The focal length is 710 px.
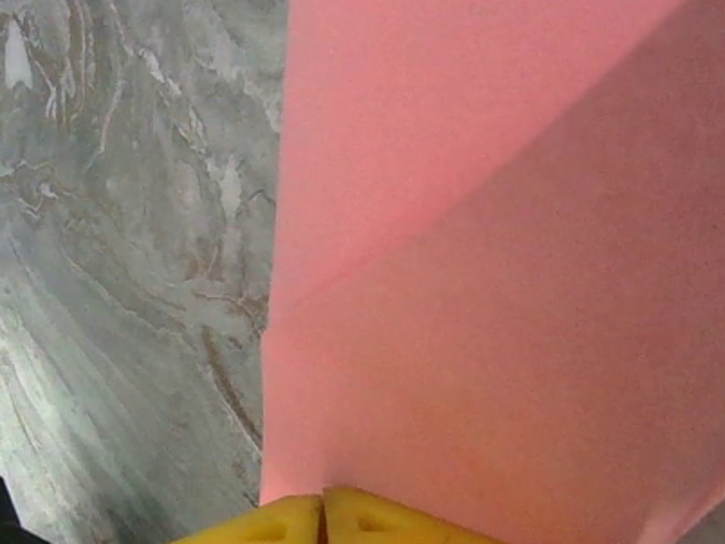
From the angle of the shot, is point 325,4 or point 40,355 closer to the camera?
point 325,4

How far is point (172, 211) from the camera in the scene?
0.126m

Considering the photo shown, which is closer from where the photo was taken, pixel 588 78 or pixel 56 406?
pixel 588 78

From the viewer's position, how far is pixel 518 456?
7.4 cm

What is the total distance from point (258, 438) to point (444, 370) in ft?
0.158

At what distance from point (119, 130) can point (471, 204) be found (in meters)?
0.090

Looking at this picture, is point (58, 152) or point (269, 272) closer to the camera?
point (269, 272)

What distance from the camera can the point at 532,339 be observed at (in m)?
0.071

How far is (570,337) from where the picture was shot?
68 millimetres

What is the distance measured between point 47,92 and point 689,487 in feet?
0.516

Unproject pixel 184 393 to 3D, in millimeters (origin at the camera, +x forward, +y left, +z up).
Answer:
(132, 34, -23)

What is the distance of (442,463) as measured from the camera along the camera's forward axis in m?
0.081

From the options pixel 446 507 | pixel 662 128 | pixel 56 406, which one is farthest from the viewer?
pixel 56 406

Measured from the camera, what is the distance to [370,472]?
90 mm

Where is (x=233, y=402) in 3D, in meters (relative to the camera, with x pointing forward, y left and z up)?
(0.120, 0.022, -0.022)

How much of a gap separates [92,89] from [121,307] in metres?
0.047

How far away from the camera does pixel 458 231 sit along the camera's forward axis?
0.075 metres

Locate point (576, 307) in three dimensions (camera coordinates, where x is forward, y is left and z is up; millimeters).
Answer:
(67, -20, -3)

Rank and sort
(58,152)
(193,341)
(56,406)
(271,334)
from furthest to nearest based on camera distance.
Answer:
(56,406) > (58,152) > (193,341) > (271,334)

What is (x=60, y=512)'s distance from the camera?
202 mm

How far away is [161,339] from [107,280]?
0.084ft

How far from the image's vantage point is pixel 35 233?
0.184 metres
